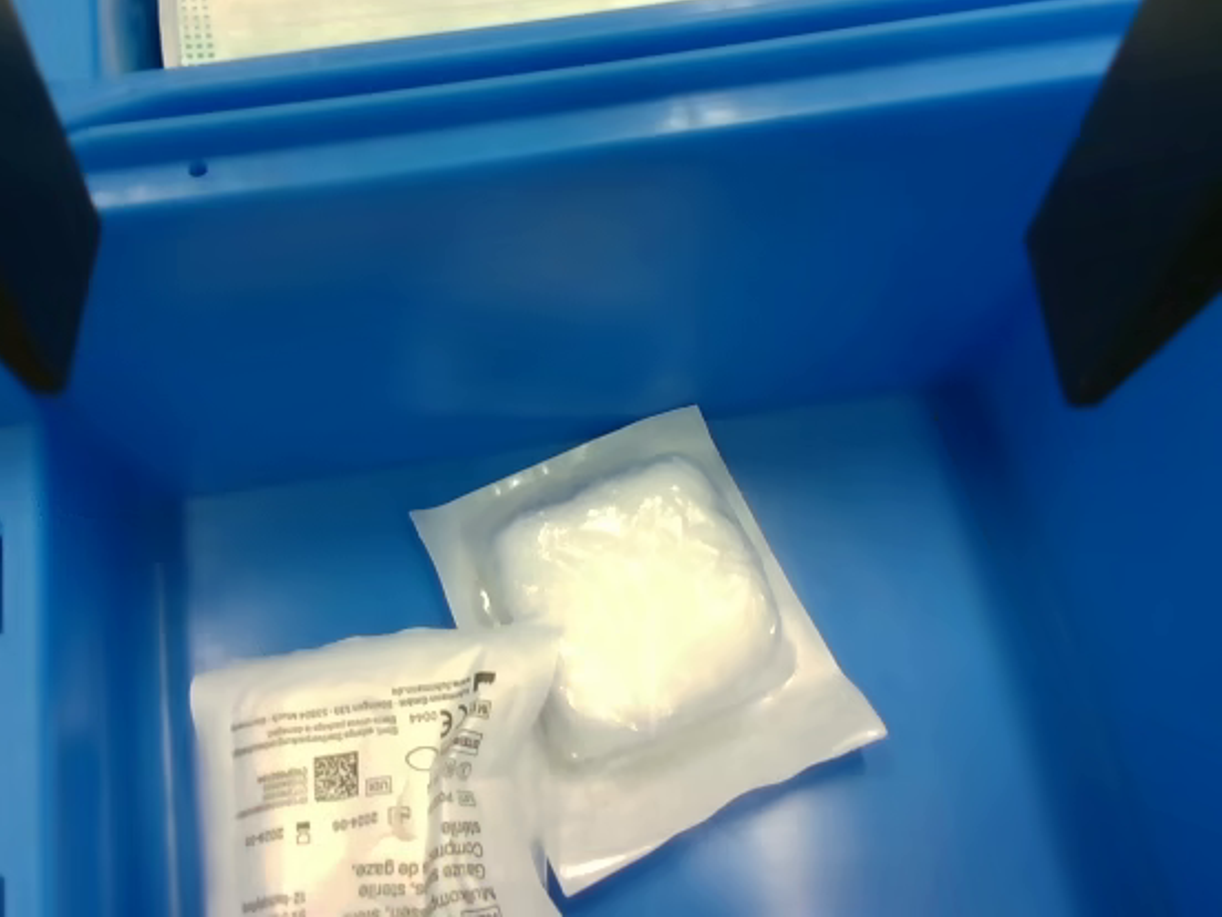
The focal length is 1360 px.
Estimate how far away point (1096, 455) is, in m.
0.279
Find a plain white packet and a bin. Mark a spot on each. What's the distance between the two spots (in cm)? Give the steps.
Plain white packet: pixel (702, 689), depth ≈ 27.0 cm
Bin: pixel (364, 306), depth ≈ 24.7 cm
Difference in the image plane ≈ 9.8 cm
Depth difference = 27.0 - 24.7 = 2.3 cm
Straight-line distance = √(difference in the image plane² + depth difference²) = √(9.8² + 2.3²) = 10.1 cm
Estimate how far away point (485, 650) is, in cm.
26.0
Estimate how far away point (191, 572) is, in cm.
29.9
